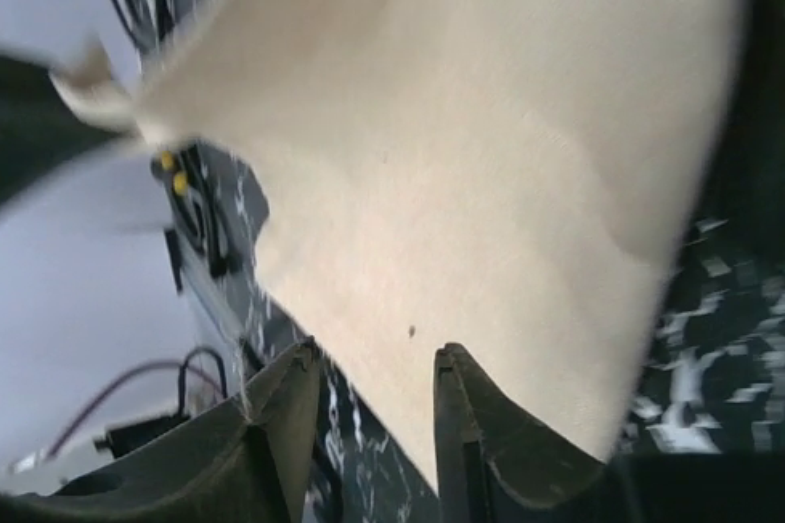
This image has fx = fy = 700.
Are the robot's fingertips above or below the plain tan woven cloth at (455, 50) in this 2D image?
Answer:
below
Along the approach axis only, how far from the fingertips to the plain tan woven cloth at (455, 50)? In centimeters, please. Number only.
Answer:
10.9
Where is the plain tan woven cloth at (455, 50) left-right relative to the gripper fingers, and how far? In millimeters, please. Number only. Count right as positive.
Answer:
+24
